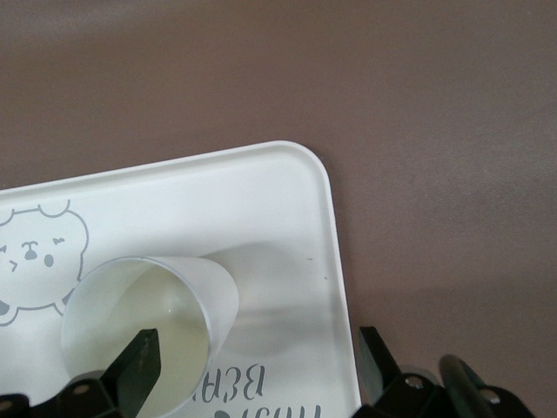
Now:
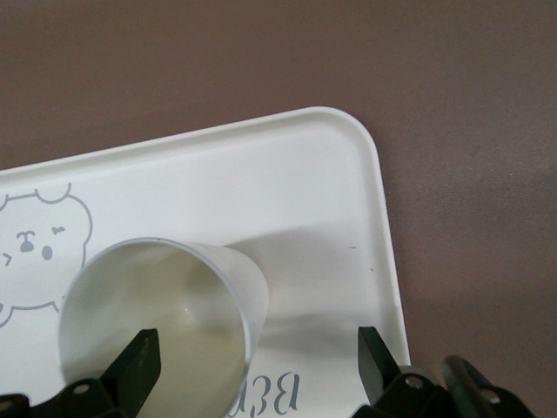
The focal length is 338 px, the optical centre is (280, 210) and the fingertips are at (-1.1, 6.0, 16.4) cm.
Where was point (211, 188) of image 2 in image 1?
[191, 207]
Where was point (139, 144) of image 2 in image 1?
[130, 168]
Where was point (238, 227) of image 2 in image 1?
[213, 240]
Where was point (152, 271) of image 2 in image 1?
[139, 278]
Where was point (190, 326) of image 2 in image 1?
[173, 325]
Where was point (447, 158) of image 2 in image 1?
[389, 184]
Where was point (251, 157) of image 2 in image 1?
[225, 181]
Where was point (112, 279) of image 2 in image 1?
[106, 287]
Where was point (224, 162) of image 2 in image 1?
[202, 185]
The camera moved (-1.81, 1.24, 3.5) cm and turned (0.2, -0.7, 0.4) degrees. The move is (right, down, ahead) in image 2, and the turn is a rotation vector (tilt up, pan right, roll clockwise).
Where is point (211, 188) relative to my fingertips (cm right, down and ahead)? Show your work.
Match in image 1: (191, 207)
Lens distortion: small
With the camera's turn undone = (191, 207) rotated by (-0.2, 0.7, -0.4) degrees = (195, 209)
Disparity in y = 209 - 188 = 21 px
Pixels from centre = 209 - 210 = -1 px
Depth = (focal length * move down - pixels from centre * move ahead) / disparity = (338 * 1.24 - (-1) * 3.5) / 21 = (419.12 - (-3.5)) / 21 = 422.62 / 21 = 20.1 cm
Right of the camera = (x - centre x) * depth / focal length = (211 - 280) * 20.1 / 338 = -4.1 cm
Down from the camera = (y - centre y) * depth / focal length = (188 - 210) * 20.1 / 338 = -1.3 cm
Offset = (right, down, depth) - fingertips = (-4.1, -1.3, 20.1) - (-1.1, 6.0, 16.4) = (-3.0, -7.3, 3.7) cm
Would closing now pinch that exact spot? no
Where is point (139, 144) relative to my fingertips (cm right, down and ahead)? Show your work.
Match in image 1: (130, 168)
Lens distortion: small
With the camera's turn undone = (130, 168) rotated by (-0.2, 0.7, -0.4) degrees = (135, 170)
Disparity in y = 170 - 144 = 26 px
Pixels from centre = 170 - 210 = -40 px
Depth = (focal length * move down - pixels from centre * move ahead) / disparity = (338 * 1.24 - (-40) * 3.5) / 26 = (419.12 - (-140)) / 26 = 559.12 / 26 = 21.5 cm
Right of the camera = (x - centre x) * depth / focal length = (139 - 280) * 21.5 / 338 = -9.0 cm
Down from the camera = (y - centre y) * depth / focal length = (144 - 210) * 21.5 / 338 = -4.2 cm
Offset = (right, down, depth) - fingertips = (-9.0, -4.2, 21.5) - (-1.1, 6.0, 16.4) = (-7.9, -10.2, 5.1) cm
Would closing now pinch that exact spot? no
